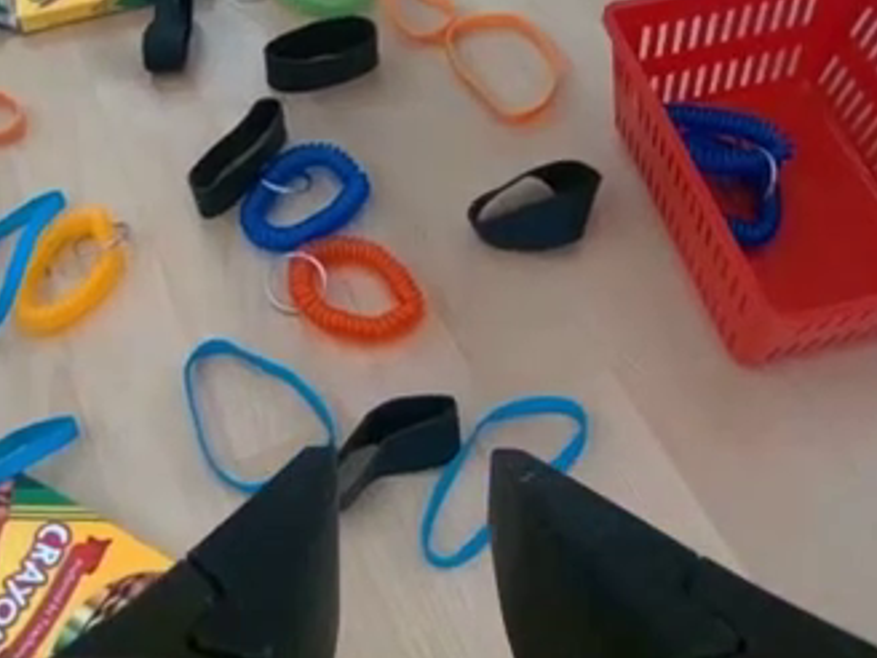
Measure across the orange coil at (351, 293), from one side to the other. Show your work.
Actual size ≈ 4.2 cm
Edge pixels: (319, 326), (391, 254)
Apparent size = sqrt((391 - 319)^2 + (326 - 254)^2) = 102 px
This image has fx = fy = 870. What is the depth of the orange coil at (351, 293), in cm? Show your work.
Distance = focal length * actual size / apparent size = 870 * 4.2 / 102 = 35.8 cm
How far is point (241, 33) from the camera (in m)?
0.429
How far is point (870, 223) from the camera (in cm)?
34.2
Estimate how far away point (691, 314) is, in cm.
33.1
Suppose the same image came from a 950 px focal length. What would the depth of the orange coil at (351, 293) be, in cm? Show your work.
Distance = focal length * actual size / apparent size = 950 * 4.2 / 102 = 39.1 cm
